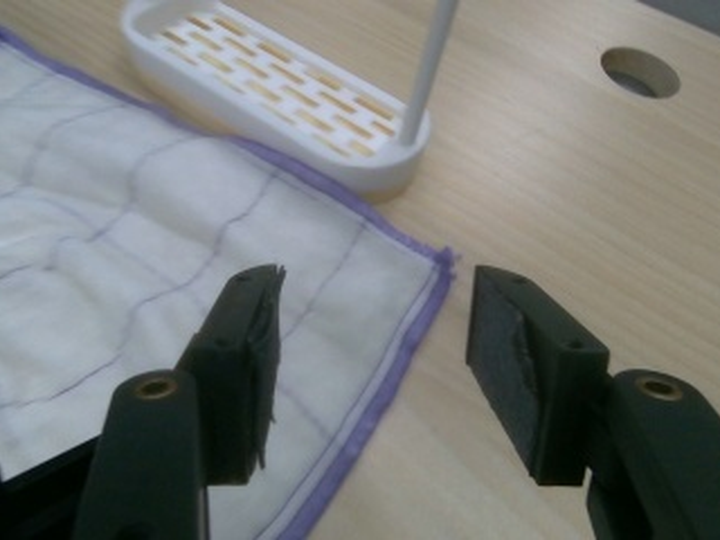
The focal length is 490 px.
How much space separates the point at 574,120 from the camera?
276 mm

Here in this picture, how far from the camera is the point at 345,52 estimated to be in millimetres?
278

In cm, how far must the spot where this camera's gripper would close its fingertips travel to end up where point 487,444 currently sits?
9.2

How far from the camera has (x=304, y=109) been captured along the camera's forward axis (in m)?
0.231

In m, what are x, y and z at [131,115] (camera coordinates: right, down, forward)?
(-0.110, -0.074, 0.228)

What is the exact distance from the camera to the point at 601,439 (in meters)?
0.071

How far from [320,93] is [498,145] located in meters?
0.094

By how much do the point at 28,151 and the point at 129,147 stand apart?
43mm

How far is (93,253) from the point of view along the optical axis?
187 mm

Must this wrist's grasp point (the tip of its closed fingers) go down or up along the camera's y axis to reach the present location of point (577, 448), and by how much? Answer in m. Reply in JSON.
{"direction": "down", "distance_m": 0.020}

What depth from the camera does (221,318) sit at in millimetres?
79

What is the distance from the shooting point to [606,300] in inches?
8.45

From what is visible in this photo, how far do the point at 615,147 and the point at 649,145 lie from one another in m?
0.022

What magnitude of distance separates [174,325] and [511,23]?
0.283 meters

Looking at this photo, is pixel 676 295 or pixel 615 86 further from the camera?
pixel 615 86

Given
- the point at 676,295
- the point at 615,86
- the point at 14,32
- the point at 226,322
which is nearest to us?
the point at 226,322

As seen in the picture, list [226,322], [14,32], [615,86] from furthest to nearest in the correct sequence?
1. [615,86]
2. [14,32]
3. [226,322]

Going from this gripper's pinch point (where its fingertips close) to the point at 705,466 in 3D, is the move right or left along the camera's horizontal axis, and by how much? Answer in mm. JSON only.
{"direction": "right", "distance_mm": 36}

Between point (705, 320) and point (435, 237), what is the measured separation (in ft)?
0.393

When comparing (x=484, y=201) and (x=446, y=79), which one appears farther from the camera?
(x=446, y=79)

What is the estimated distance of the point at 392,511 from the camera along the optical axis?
0.514ft

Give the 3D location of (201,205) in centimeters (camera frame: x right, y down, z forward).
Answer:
(-6.9, -2.8, 20.7)

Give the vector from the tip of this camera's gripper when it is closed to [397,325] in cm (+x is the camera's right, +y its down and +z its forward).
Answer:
(1.2, 1.5, 7.9)

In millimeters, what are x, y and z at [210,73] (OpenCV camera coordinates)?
(-74, -97, 236)

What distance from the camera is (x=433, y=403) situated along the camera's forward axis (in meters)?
0.178

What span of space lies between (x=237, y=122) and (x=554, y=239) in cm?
15.3

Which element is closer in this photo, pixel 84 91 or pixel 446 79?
pixel 84 91
